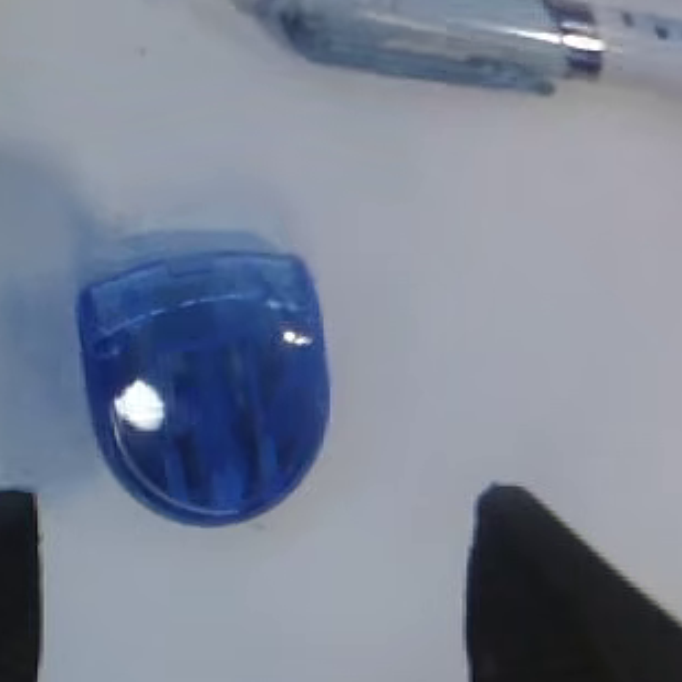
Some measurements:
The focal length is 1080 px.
(1) How wide do my fingers need to spread to hold the pencil sharpener (centimetres)? Leave out the unit.
Solution: 3.6
